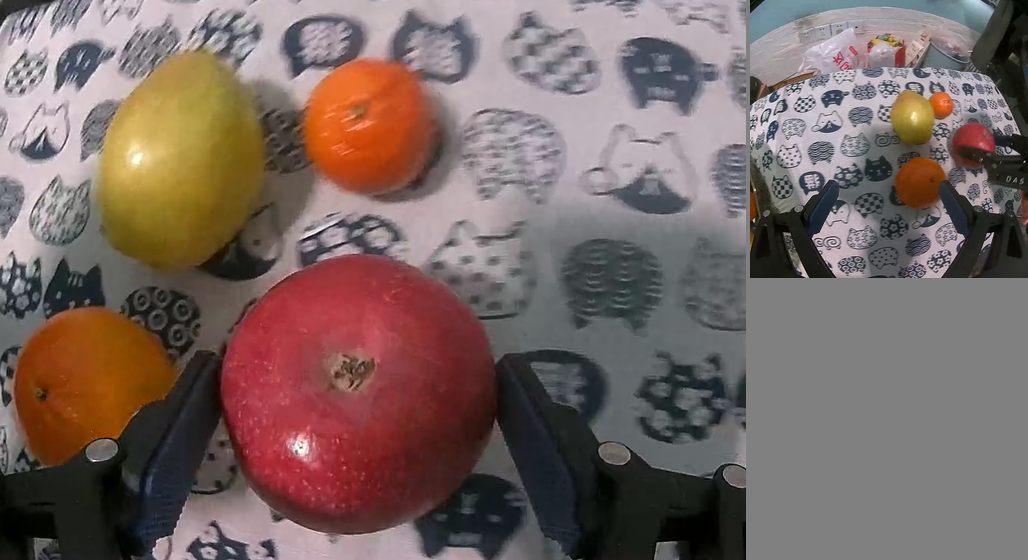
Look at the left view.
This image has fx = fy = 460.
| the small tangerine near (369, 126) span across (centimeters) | 4.7 |
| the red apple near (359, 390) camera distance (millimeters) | 86 |
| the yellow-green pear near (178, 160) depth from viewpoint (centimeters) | 13.7 |
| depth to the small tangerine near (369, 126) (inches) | 5.5 |
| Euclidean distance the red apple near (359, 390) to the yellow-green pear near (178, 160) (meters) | 0.094 |
